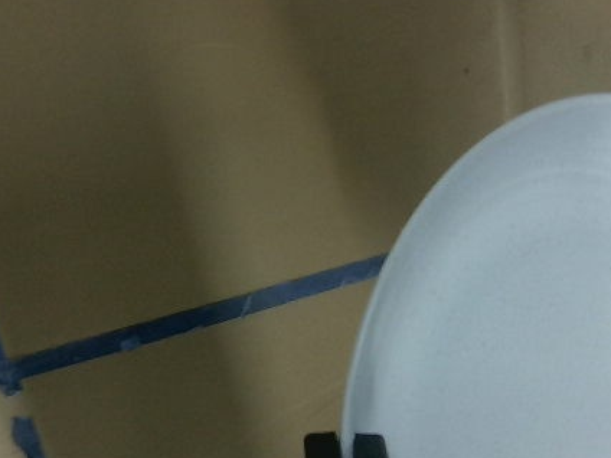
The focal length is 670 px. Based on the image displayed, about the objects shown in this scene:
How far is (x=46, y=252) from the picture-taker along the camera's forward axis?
0.860 ft

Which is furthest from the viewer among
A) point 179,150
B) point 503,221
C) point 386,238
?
point 386,238

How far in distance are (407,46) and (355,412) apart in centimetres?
16.9

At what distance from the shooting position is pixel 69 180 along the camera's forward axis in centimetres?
25.8

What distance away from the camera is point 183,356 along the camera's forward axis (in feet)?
0.945

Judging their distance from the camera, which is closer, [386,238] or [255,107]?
[255,107]

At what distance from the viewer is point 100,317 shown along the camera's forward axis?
274 millimetres

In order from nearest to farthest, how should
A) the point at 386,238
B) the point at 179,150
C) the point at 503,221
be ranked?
the point at 503,221
the point at 179,150
the point at 386,238

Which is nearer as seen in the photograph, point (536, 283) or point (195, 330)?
point (536, 283)

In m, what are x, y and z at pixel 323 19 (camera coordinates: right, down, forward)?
(0.007, -0.084, 0.267)

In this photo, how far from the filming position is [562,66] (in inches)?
11.76

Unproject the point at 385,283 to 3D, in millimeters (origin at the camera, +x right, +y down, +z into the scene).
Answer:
(20, 14, 167)

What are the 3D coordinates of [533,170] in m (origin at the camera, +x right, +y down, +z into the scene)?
(0.062, -0.016, 0.183)

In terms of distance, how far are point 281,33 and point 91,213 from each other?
0.341 feet

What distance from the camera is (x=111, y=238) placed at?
10.52 inches

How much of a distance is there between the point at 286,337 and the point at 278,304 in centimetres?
1.7

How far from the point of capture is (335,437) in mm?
155

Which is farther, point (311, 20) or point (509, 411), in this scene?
point (311, 20)

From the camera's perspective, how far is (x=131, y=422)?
11.40 inches

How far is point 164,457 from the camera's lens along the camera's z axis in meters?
0.298

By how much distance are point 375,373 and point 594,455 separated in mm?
82

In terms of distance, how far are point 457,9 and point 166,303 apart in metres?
0.173

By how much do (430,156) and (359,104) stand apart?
0.040 m
